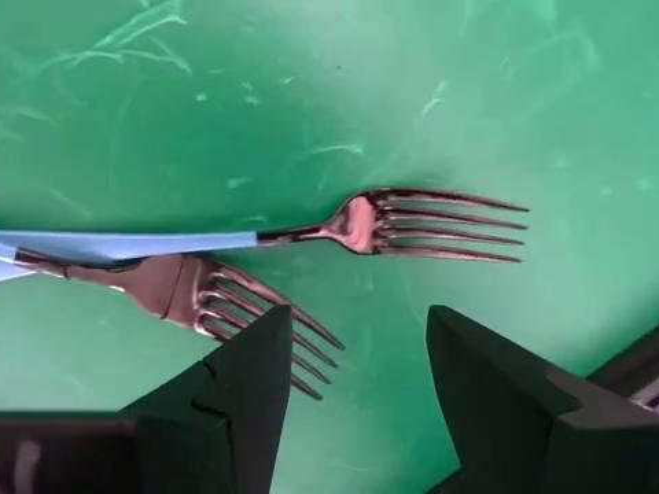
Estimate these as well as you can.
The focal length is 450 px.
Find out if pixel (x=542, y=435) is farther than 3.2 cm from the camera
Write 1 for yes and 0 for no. 1
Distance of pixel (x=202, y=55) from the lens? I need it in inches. 4.8 in
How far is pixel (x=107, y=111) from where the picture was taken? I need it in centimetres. 12.2 cm
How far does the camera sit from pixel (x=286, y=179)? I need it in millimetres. 139 mm
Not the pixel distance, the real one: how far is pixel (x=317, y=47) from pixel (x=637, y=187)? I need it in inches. 5.1 in
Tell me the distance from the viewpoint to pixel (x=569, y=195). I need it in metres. 0.161 m
